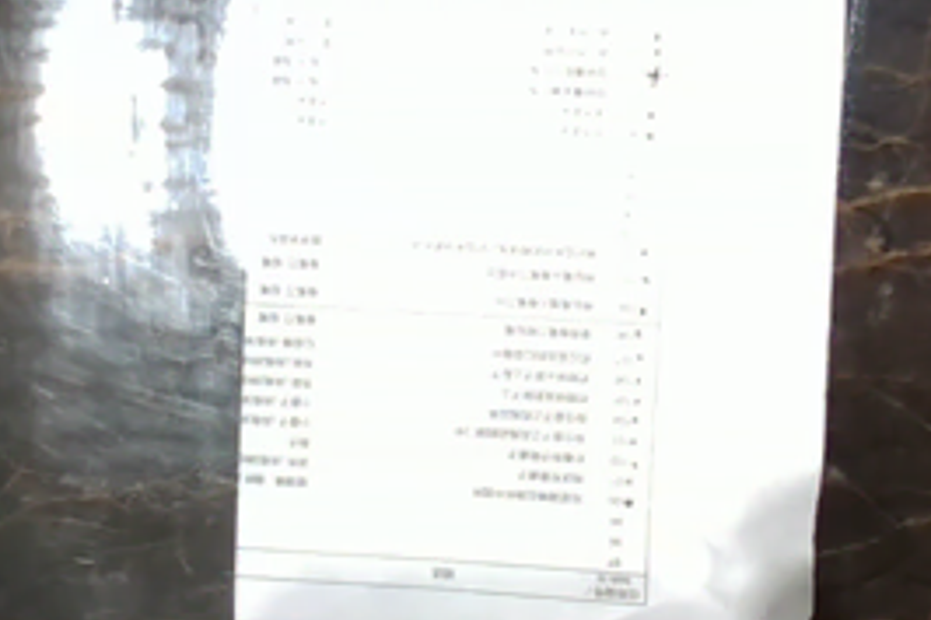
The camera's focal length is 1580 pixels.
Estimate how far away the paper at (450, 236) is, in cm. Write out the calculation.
Physical size ≈ 15.6 cm
Endpoints: (229, 224), (830, 259)
Size in the image = √((830 − 229)² + (259 − 224)²) = 602 px
Depth = focal length × physical size ÷ size in the image = 1580 × 15.6 ÷ 602 = 40.9 cm
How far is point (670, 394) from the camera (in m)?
0.414
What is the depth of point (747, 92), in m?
0.408
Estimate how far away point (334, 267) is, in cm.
41.8
